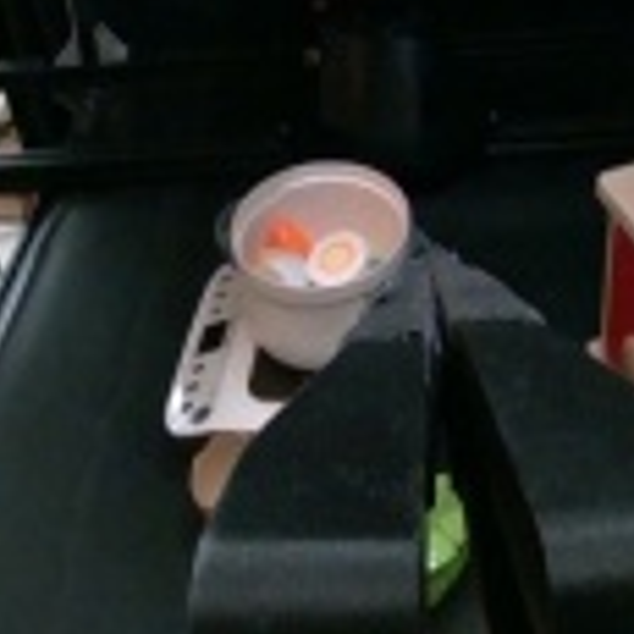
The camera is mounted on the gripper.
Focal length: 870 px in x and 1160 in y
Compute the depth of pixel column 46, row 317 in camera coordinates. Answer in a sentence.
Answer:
It's 677 mm away.
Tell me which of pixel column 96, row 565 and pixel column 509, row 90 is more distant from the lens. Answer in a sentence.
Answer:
Pixel column 509, row 90, it's more distant.
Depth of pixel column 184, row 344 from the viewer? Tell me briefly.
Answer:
638 mm, roughly.
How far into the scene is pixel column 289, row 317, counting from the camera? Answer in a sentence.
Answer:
I'd estimate 537 mm.
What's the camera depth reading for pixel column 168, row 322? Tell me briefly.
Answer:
Looks like 662 mm.
